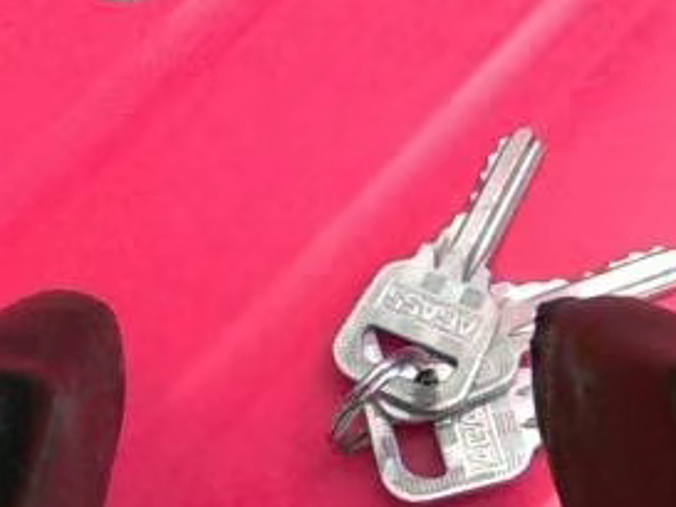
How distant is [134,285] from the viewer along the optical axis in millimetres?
142

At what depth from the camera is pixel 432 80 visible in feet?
0.494

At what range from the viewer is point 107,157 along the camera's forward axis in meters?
0.152

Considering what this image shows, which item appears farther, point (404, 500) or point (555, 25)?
point (555, 25)

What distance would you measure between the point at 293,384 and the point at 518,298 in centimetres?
3.2

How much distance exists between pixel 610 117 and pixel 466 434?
5.3cm

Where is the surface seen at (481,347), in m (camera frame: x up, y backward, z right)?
(-0.012, -0.127, 0.018)

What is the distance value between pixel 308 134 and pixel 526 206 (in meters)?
0.034

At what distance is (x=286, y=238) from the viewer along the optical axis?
0.142 metres

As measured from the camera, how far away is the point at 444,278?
0.135 m

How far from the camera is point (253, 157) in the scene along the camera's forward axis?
0.488ft

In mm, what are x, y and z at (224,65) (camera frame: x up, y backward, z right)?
(30, -156, -18)

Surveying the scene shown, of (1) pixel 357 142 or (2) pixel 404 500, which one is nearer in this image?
(2) pixel 404 500

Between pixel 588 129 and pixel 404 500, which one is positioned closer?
pixel 404 500

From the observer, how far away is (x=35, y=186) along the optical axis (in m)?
0.151

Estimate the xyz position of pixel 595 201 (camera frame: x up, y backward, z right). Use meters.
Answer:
(0.007, -0.140, 0.035)

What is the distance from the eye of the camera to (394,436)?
0.125 metres

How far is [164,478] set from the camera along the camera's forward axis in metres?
0.129

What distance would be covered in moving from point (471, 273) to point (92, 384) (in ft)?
0.210

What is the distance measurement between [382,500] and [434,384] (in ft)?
0.053
